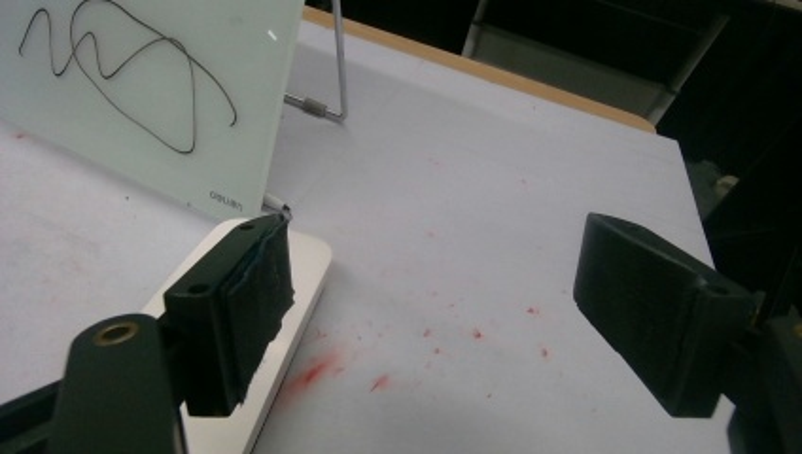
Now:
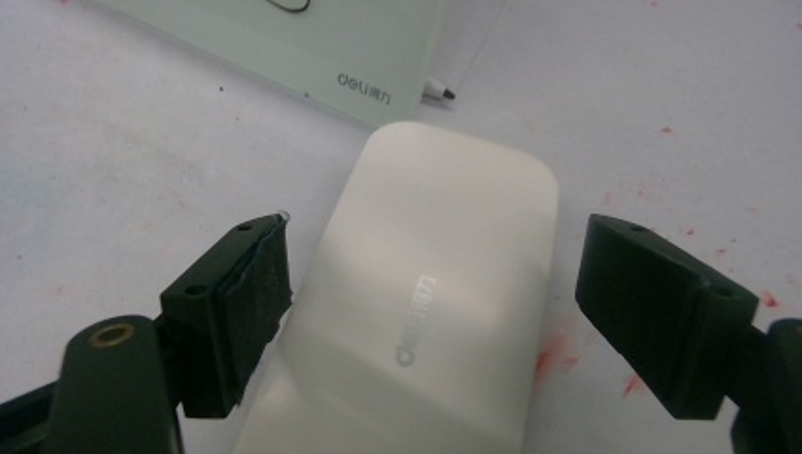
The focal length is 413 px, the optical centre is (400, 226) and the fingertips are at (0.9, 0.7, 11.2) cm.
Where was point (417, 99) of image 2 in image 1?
[258, 207]
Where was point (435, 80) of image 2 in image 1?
[278, 199]
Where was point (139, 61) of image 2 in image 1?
[68, 177]
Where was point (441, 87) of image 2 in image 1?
[281, 203]
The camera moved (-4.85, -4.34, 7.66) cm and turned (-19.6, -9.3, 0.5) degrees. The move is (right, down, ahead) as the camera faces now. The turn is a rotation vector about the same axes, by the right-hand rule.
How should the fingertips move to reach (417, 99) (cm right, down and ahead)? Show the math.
Match in image 1: (258, 207)
Lens distortion: small
Corrected for the turn = (258, 207) rotated by (19.6, 9.3, -0.5) degrees = (322, 62)
Disparity in x = 322 - 417 = -95 px
Pixels from centre = 322 - 400 = -78 px
Depth = (focal length * move right - pixels from centre * move ahead) / disparity = (413 * (-4.85) - (-78) * 7.66) / (-95) = (-2003.05 - (-597.48)) / (-95) = -1405.57 / (-95) = 14.8 cm
Right of the camera = (x - centre x) * depth / focal length = (417 - 400) * 14.8 / 413 = 0.6 cm
Down from the camera = (y - centre y) * depth / focal length = (99 - 226) * 14.8 / 413 = -4.6 cm
Offset = (right, down, depth) - fingertips = (0.6, -4.6, 14.8) - (0.9, 0.7, 11.2) = (-0.3, -5.3, 3.6) cm
Would the fingertips close on that exact spot? no
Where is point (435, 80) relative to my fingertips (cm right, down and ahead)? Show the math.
Match in image 1: (278, 199)
Lens distortion: small
Corrected for the turn = (278, 199) rotated by (19.6, 9.3, -0.5) degrees = (341, 52)
Disparity in x = 341 - 435 = -94 px
Pixels from centre = 341 - 400 = -59 px
Depth = (focal length * move right - pixels from centre * move ahead) / disparity = (413 * (-4.85) - (-59) * 7.66) / (-94) = (-2003.05 - (-451.94)) / (-94) = -1551.11 / (-94) = 16.5 cm
Right of the camera = (x - centre x) * depth / focal length = (435 - 400) * 16.5 / 413 = 1.4 cm
Down from the camera = (y - centre y) * depth / focal length = (80 - 226) * 16.5 / 413 = -5.8 cm
Offset = (right, down, depth) - fingertips = (1.4, -5.8, 16.5) - (0.9, 0.7, 11.2) = (0.5, -6.5, 5.3) cm
Would the fingertips close on that exact spot? no
